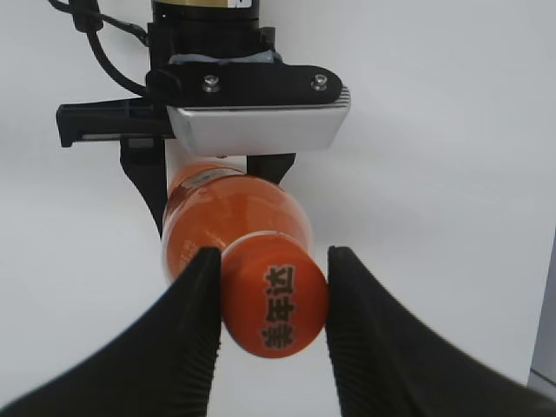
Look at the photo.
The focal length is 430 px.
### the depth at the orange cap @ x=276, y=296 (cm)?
10.7 centimeters.

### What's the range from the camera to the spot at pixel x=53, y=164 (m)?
0.315 meters.

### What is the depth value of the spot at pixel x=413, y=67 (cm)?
37.6 centimeters.

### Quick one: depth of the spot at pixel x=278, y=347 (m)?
0.109 meters.

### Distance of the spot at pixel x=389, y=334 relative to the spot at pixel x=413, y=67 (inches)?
13.5 inches.

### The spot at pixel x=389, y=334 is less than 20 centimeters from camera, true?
Yep.

